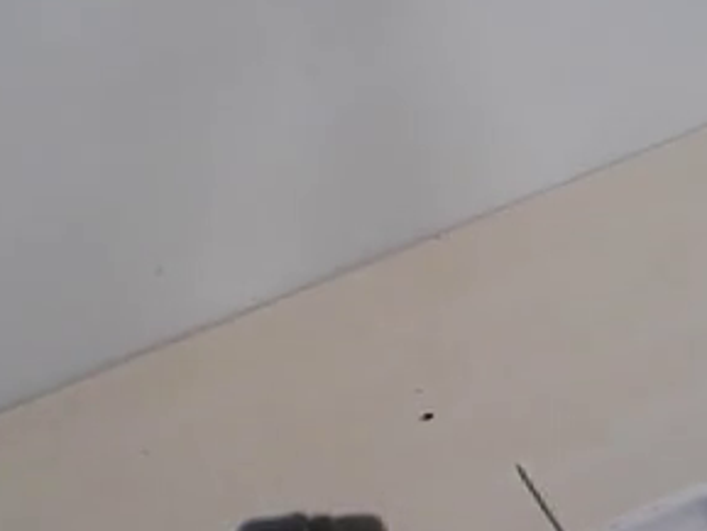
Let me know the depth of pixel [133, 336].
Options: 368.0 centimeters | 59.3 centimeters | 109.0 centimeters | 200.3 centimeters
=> 59.3 centimeters
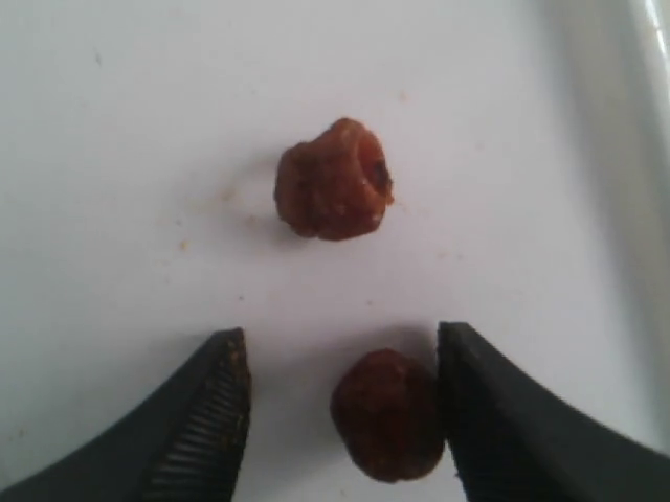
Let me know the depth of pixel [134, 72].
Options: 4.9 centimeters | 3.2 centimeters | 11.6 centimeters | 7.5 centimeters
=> 11.6 centimeters
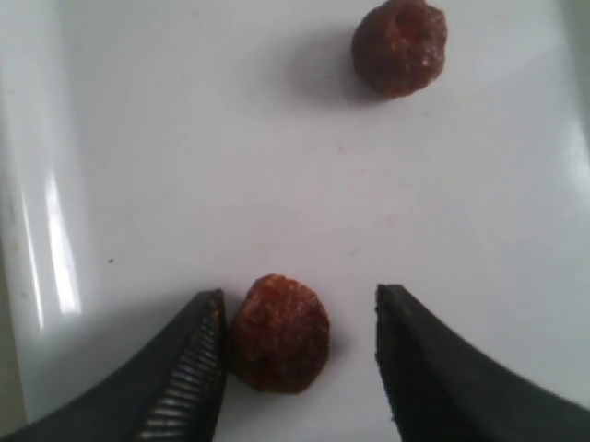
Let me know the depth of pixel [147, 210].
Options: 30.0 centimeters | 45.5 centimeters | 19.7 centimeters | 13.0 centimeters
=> 13.0 centimeters
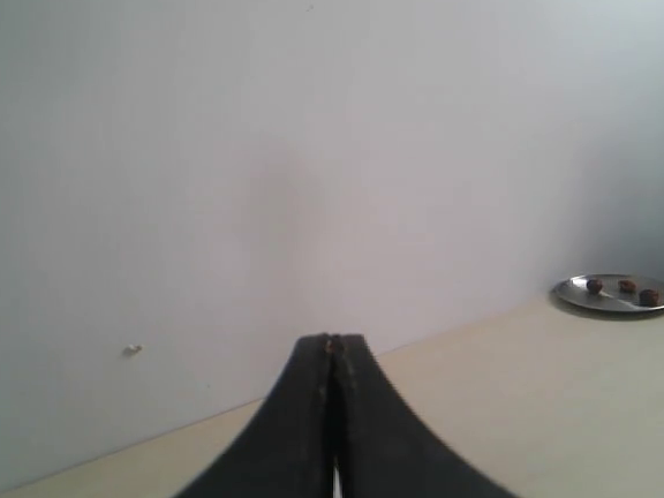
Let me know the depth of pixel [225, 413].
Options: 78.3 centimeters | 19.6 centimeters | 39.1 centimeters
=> 78.3 centimeters
